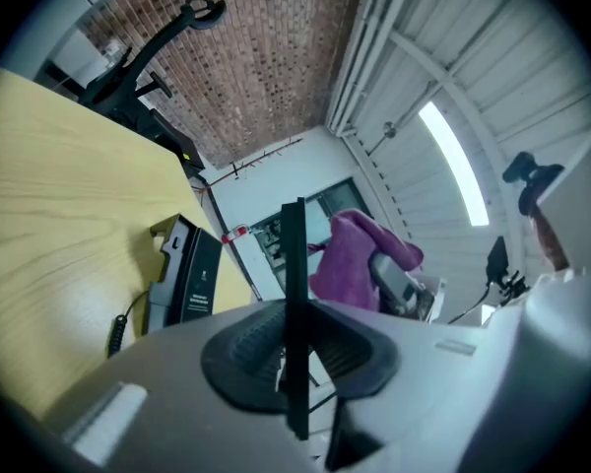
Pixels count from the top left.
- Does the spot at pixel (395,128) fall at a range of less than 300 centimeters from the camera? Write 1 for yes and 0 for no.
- 1
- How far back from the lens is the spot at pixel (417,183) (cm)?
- 165.5 centimeters
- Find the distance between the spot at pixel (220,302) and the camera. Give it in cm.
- 33.4 centimeters
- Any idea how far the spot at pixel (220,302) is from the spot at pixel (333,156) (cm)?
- 277.1 centimeters
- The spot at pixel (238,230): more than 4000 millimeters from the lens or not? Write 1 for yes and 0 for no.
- 0
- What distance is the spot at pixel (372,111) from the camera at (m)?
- 1.626 meters
